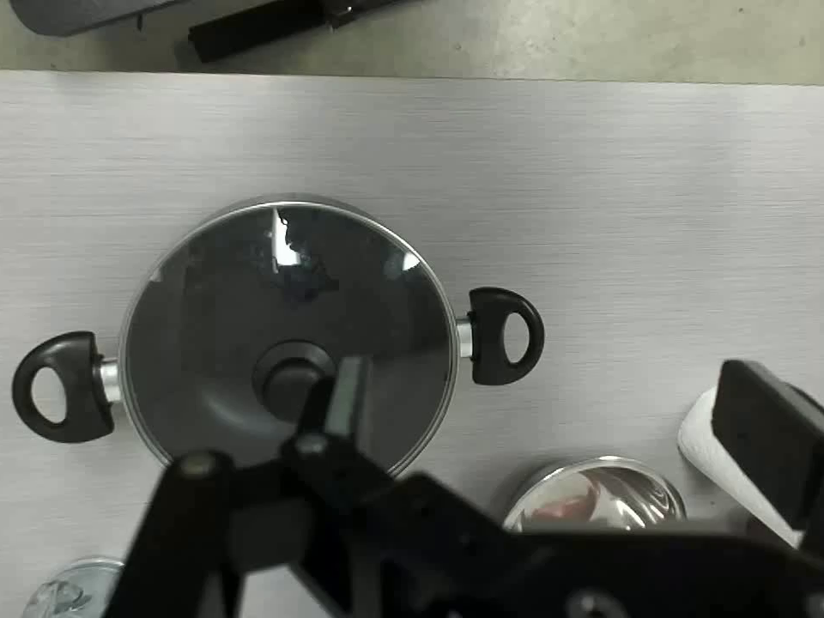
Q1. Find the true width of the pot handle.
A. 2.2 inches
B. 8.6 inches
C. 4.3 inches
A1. A

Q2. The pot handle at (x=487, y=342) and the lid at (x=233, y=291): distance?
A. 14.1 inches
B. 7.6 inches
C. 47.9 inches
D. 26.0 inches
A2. B

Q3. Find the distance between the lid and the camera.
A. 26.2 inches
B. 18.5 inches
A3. B

